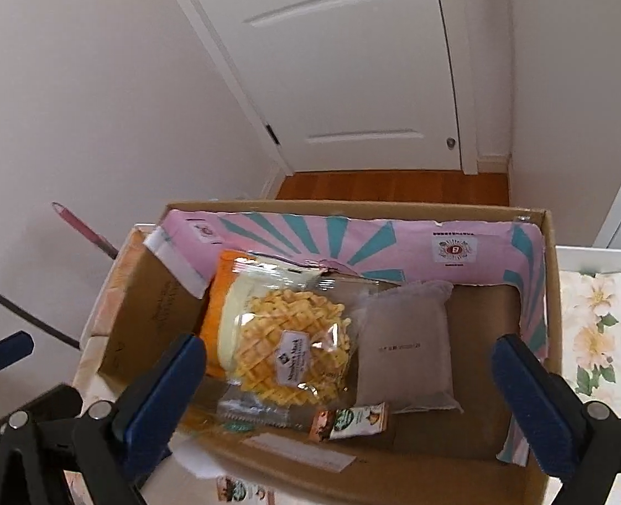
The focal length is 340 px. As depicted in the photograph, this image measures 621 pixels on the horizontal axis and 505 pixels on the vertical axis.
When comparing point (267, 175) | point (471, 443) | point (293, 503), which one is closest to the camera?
point (471, 443)

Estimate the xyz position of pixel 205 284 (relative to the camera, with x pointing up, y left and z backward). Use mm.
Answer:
(-33, 109, -341)

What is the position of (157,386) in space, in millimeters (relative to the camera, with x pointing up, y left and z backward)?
(-35, 41, -78)

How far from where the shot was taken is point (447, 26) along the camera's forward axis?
0.74m

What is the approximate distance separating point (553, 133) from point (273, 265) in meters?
0.45

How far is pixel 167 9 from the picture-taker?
84.0 cm

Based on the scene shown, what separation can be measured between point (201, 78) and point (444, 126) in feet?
2.91

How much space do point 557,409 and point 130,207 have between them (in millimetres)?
1048

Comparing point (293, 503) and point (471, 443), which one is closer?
point (471, 443)

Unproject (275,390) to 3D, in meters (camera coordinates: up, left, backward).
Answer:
(-0.101, 0.027, -0.235)

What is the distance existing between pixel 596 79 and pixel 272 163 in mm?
1399

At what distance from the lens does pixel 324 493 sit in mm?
134

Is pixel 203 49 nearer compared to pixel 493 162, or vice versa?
pixel 203 49

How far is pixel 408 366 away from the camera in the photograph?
21.2 centimetres

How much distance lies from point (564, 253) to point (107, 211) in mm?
999

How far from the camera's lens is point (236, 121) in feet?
4.10

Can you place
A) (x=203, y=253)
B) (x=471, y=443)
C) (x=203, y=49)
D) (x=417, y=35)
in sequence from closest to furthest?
(x=471, y=443) < (x=203, y=253) < (x=417, y=35) < (x=203, y=49)

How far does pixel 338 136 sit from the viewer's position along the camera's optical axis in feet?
4.24

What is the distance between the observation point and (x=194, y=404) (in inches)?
11.06

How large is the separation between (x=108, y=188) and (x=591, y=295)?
1037 millimetres

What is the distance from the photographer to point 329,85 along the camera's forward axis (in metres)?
1.08

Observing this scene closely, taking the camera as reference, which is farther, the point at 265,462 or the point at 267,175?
the point at 267,175

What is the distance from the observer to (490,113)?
95.7 cm
